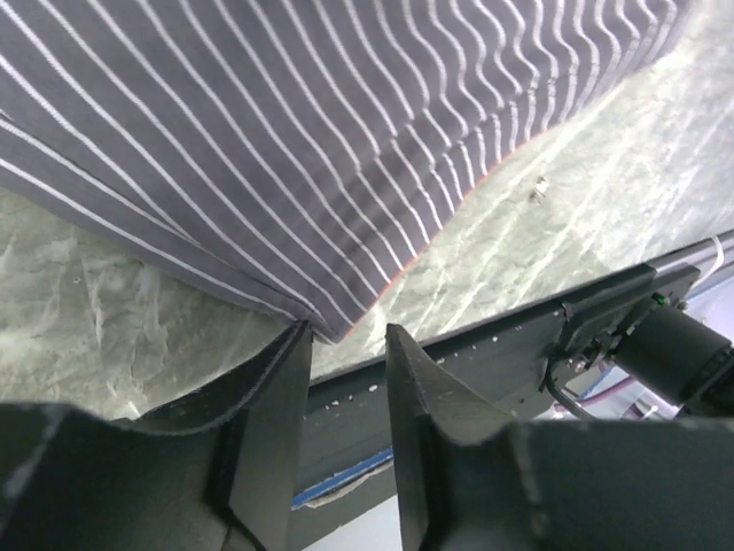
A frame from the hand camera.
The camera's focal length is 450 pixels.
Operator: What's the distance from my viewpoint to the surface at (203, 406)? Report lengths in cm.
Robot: 7.7
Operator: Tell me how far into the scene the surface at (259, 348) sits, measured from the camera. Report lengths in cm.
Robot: 15.2
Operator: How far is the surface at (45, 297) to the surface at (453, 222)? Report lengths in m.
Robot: 0.132
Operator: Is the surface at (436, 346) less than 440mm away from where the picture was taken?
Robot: Yes.
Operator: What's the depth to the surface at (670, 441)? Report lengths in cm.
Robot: 3.2
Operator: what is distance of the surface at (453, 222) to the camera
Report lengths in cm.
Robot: 17.4
